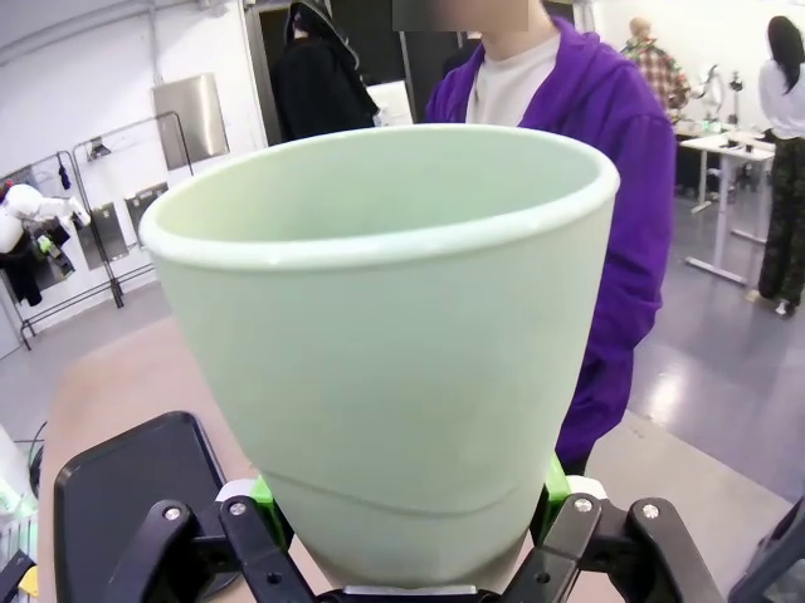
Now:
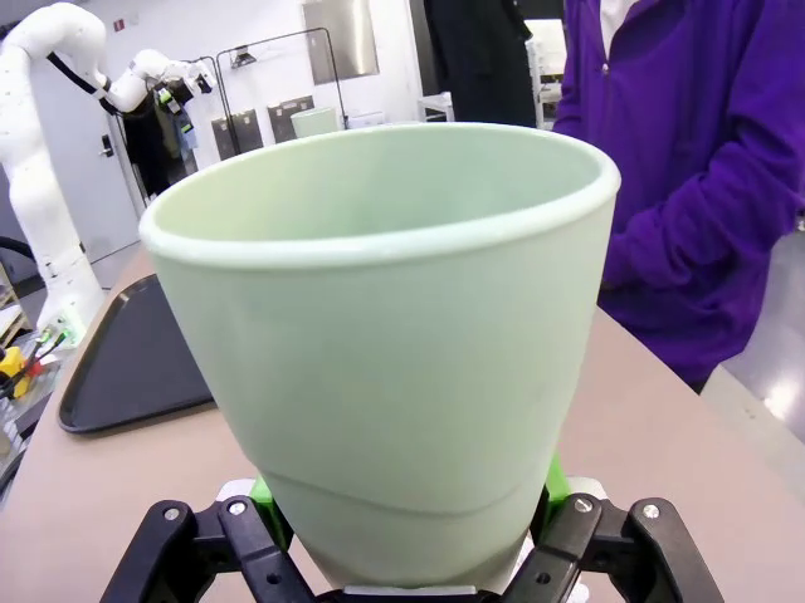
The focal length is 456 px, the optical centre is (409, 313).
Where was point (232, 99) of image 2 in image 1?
[90, 194]
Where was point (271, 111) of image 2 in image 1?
[128, 202]
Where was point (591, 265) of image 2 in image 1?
on the gripper
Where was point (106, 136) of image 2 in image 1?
out of view
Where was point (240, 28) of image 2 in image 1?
[93, 118]
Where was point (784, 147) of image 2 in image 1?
[640, 269]
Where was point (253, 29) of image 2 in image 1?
[105, 118]
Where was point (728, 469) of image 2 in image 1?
hidden
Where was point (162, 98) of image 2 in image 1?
[43, 246]
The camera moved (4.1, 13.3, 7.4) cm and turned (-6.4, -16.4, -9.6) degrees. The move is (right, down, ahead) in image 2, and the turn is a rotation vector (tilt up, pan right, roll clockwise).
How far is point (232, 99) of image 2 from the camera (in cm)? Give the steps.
Same point in image 1: (90, 194)
Lens distortion: too large to triangulate
Estimated depth ≈ 342.4 cm
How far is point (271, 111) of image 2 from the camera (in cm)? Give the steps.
Same point in image 1: (128, 202)
Lens distortion: too large to triangulate
Estimated depth ≈ 357.3 cm
